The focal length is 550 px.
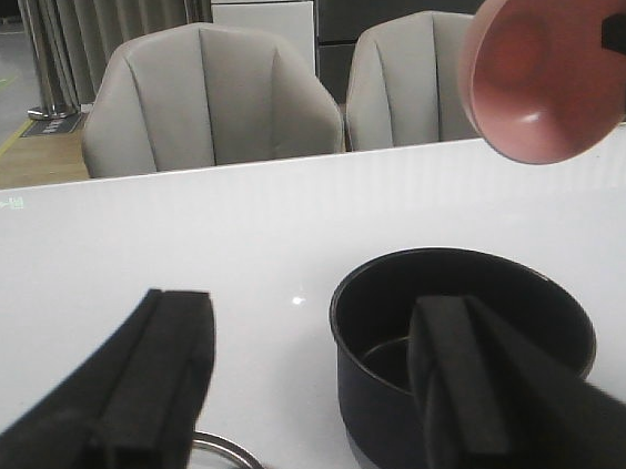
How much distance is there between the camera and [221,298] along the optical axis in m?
0.543

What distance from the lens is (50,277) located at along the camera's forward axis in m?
0.587

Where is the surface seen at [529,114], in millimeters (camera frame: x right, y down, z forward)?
(158, -88, 397)

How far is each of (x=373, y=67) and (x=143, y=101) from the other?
1.473 feet

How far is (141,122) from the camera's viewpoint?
3.280 feet

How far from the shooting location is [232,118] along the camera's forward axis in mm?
1068

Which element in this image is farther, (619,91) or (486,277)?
(486,277)

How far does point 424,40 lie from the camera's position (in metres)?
1.132

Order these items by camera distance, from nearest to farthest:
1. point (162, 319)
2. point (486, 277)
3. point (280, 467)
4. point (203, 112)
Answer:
1. point (162, 319)
2. point (280, 467)
3. point (486, 277)
4. point (203, 112)

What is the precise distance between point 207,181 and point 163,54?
14.12 inches

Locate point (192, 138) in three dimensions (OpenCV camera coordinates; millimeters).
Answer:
(-235, -188, 1061)

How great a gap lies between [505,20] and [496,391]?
0.344 meters

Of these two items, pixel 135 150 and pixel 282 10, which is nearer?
pixel 135 150

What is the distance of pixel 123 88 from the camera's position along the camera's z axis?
970mm

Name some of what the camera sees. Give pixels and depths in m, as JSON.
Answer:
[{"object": "pink bowl", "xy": [543, 61], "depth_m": 0.391}]

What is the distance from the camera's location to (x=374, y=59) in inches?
42.66

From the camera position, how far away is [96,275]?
1.933 feet

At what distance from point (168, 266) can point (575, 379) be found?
0.557 metres
